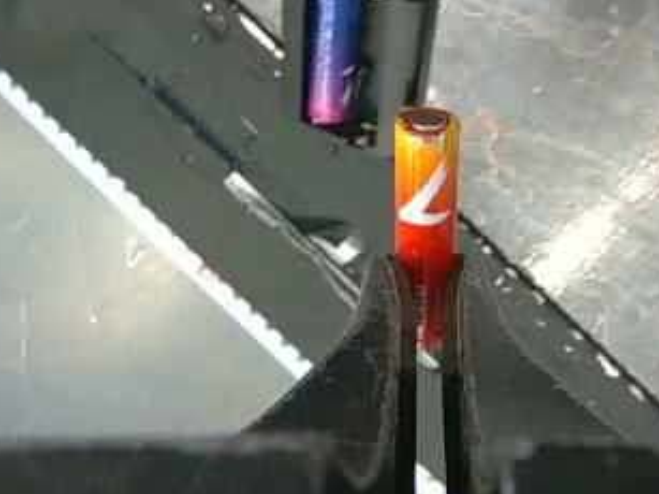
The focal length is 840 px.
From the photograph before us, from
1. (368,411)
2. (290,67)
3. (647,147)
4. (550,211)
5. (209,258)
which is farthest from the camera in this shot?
(209,258)

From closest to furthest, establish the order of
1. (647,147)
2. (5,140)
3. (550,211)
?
(647,147) < (550,211) < (5,140)

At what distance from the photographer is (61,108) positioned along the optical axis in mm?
427

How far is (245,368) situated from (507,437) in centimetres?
37.9

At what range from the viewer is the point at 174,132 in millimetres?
402

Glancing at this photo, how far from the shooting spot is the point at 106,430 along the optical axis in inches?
20.13

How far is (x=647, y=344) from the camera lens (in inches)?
13.52

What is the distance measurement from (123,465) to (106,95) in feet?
1.298

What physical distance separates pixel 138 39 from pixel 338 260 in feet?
0.447

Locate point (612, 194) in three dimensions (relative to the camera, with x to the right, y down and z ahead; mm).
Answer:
(113, -21, 323)

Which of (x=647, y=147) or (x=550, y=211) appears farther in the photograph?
(x=550, y=211)

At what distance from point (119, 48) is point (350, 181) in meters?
0.126

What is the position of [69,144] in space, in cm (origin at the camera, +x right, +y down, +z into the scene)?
(-12.8, -5.2, 43.5)

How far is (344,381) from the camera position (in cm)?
9.2

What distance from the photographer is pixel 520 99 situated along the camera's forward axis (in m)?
0.324

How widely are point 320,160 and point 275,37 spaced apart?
57mm

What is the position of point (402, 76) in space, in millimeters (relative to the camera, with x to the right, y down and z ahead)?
(17, -40, 193)

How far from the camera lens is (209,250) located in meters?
0.422

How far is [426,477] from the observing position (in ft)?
1.380

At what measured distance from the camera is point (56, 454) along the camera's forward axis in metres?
0.037

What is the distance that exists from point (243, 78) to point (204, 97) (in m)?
0.024

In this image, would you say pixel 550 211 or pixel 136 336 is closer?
pixel 550 211

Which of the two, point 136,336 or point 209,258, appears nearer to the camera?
point 209,258
